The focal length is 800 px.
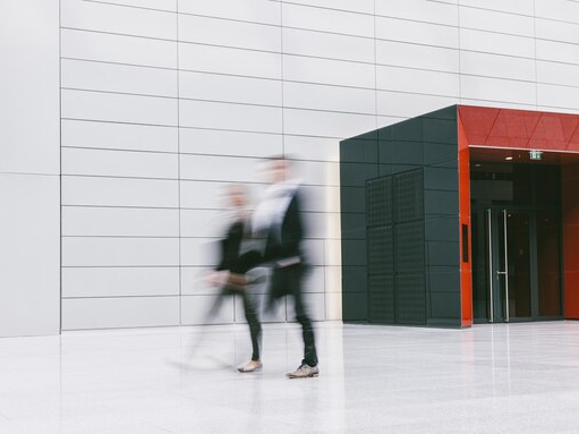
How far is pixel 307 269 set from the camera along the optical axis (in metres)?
7.35

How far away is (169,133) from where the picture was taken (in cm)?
1783

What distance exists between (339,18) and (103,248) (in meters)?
8.24

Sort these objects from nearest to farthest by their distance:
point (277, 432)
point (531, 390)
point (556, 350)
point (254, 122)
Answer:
point (277, 432) → point (531, 390) → point (556, 350) → point (254, 122)

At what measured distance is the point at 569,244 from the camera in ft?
63.3

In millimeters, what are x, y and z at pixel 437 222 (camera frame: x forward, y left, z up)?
(15814, -2954, -113)

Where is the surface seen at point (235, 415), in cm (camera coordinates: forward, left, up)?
(516, 35, -129)

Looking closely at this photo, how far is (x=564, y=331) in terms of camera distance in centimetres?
1441

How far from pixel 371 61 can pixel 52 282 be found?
31.3 feet

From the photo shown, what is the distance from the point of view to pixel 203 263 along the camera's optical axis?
58.6ft

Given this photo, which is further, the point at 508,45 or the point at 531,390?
the point at 508,45

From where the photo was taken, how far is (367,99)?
2005 cm

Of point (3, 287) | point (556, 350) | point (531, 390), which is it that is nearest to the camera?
point (531, 390)

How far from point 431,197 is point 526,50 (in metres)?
8.63

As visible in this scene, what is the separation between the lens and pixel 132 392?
6.42 m

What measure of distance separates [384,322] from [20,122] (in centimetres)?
879

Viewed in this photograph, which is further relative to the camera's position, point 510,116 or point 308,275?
point 510,116

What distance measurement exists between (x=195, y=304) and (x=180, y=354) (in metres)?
7.49

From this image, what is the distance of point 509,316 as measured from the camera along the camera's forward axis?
744 inches

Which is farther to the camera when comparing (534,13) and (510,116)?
(534,13)

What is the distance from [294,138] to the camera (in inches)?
755

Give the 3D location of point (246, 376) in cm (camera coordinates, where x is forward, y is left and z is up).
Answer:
(747, 40, -150)

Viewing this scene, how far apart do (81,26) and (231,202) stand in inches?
414
